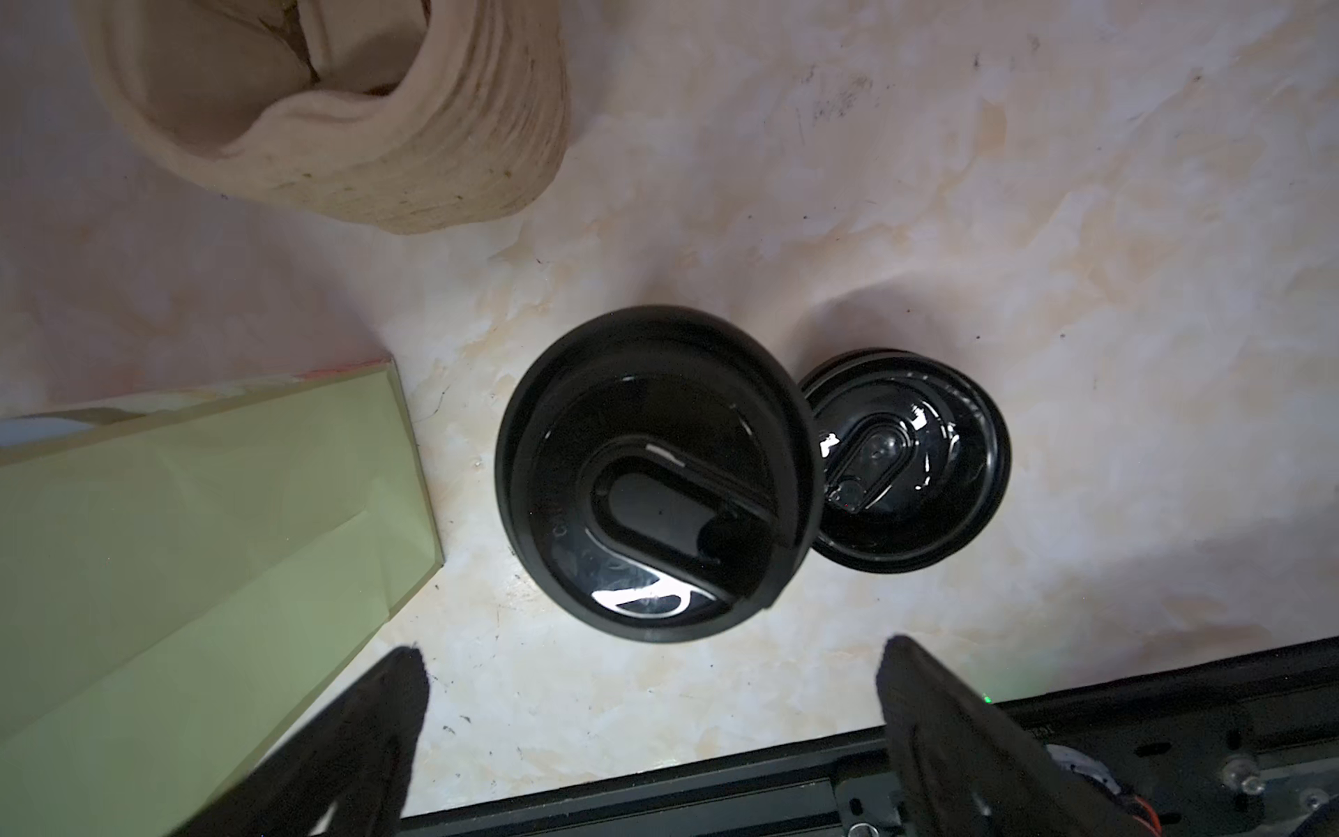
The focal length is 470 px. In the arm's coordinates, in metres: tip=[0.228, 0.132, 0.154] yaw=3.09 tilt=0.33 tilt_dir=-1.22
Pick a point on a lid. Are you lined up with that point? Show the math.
Lid: pixel (913, 437)
Spot straight below the gripper: (658, 593)
Error right in the image ~ 0.101 m
Error up in the image ~ 0.014 m
Image right, in the arm's axes = (cos(yaw), sin(yaw)) = (cos(3.09), sin(3.09)) = (-0.999, 0.052)
Image up, in the arm's axes = (-sin(yaw), cos(yaw)) = (-0.052, -0.999)
Move = error right * image right + error up * image up = 0.101 * (-0.999, 0.052) + 0.014 * (-0.052, -0.999) = (-0.102, -0.009) m
Goal = tip + move = (0.228, 0.132) + (-0.102, -0.009) = (0.126, 0.123) m
Distance to move = sqrt((-0.102)**2 + (-0.009)**2) = 0.102 m
Lined up (within 0.02 m)? 0.102 >= 0.02, so no
